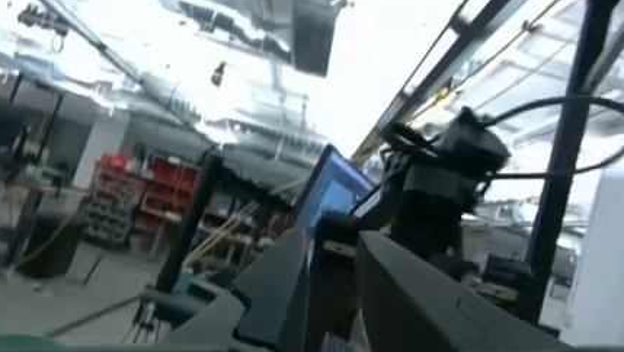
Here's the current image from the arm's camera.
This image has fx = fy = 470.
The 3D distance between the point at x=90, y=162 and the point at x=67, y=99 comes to 69 cm.
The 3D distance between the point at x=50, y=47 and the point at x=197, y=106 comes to 161 cm.
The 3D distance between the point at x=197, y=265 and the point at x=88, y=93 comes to 402 cm.
